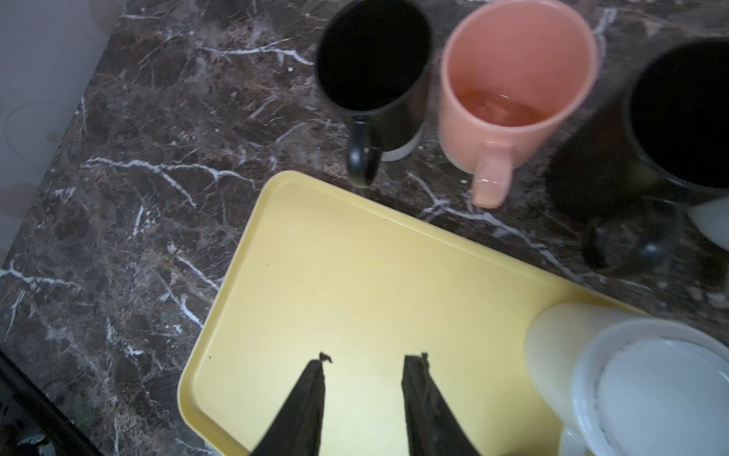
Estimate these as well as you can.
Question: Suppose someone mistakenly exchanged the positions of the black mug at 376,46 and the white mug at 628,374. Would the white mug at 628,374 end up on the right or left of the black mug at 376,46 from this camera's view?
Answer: left

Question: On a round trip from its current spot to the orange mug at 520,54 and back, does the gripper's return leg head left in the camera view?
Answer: yes

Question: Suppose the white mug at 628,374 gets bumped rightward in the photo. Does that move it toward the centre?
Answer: no

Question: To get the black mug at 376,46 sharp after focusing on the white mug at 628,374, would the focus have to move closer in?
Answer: no

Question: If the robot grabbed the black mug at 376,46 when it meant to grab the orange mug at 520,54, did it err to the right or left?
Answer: left

